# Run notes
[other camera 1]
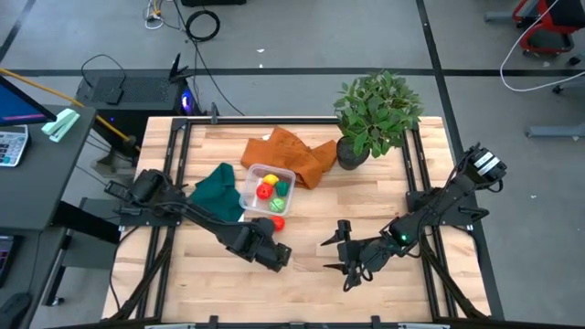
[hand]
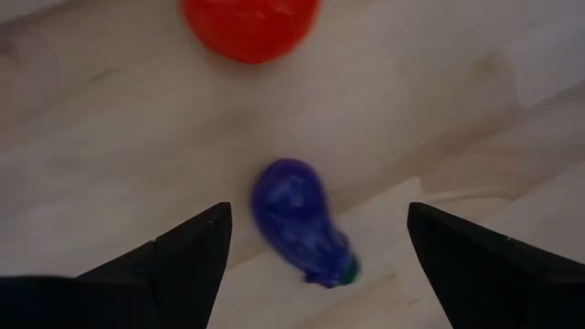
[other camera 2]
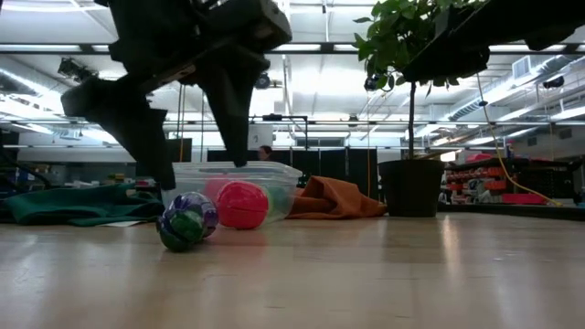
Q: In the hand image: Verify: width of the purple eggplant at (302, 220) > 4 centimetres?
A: No
